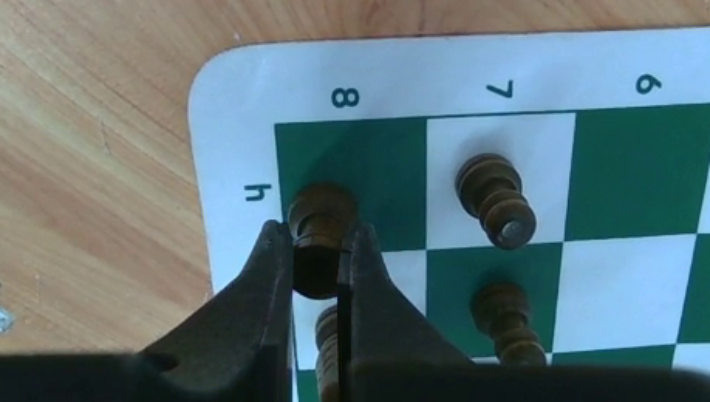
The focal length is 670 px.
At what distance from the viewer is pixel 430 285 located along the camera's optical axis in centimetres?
18.5

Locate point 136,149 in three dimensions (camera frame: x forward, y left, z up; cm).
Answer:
(16.3, 5.4, 1.3)

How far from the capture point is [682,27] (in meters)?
0.16

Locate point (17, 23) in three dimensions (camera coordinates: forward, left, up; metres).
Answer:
(0.148, 0.077, 0.040)

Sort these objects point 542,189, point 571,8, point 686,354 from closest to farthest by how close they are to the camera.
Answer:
point 571,8
point 542,189
point 686,354

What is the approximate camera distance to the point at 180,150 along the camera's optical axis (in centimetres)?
16.4

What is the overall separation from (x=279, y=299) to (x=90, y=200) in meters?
0.09

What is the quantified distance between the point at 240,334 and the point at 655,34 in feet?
0.41

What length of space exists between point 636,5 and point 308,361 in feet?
0.38

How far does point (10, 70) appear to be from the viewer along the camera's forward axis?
0.499ft

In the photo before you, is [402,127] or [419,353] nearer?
[419,353]

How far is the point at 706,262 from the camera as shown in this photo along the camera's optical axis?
0.19 metres

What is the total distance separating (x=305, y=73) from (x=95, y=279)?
8.0cm

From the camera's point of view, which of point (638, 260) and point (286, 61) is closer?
point (286, 61)

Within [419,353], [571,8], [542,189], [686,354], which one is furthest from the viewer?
[686,354]

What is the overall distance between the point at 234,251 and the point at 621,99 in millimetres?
105

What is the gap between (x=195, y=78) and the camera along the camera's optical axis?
0.508 ft

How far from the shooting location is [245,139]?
163 millimetres

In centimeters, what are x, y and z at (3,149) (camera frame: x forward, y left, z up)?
(16.1, 8.6, 1.3)

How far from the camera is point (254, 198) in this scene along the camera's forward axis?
17.0cm

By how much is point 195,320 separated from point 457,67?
94 mm

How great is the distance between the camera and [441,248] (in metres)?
0.18

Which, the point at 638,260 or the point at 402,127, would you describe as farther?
the point at 638,260
